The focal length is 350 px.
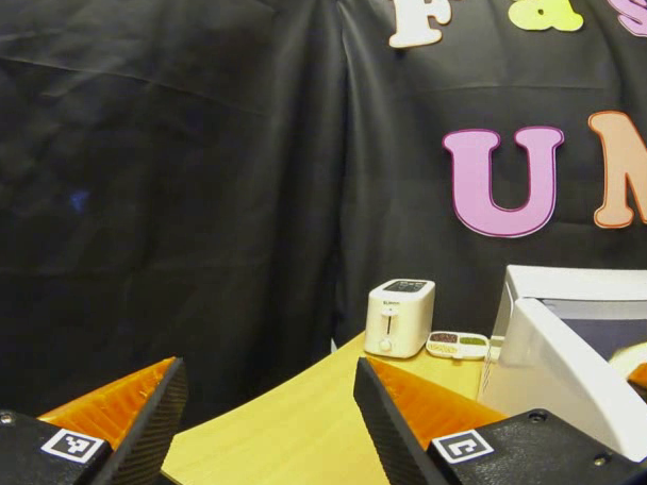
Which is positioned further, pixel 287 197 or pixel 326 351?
pixel 326 351

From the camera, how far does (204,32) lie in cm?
55.5

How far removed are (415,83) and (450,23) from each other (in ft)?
0.873

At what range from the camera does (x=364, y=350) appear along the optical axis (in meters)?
0.752

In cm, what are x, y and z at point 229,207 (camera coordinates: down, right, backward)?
(-7.7, -18.7, -65.4)

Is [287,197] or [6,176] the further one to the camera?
[287,197]

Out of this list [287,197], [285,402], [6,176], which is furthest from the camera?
[287,197]

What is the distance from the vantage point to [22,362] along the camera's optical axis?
0.341m

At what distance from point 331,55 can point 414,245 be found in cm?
70.2

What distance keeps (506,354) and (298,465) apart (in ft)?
0.955

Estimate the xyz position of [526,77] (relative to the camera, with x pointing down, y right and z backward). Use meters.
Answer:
(-0.455, 0.550, -0.668)

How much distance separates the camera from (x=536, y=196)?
702 millimetres

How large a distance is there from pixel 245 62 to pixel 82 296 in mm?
647

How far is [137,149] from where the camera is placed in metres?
0.483

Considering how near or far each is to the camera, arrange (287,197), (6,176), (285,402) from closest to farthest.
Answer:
(6,176) < (285,402) < (287,197)

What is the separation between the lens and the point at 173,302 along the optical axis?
565 mm

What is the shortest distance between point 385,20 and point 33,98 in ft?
3.489

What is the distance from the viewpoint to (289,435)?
41.2 cm

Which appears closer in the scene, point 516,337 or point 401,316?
point 516,337

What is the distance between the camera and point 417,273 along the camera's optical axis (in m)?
0.915

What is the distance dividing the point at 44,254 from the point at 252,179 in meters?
0.450

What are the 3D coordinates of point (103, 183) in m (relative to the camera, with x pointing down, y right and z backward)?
(-0.101, -0.342, -0.444)

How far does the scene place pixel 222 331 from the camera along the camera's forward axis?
659 mm
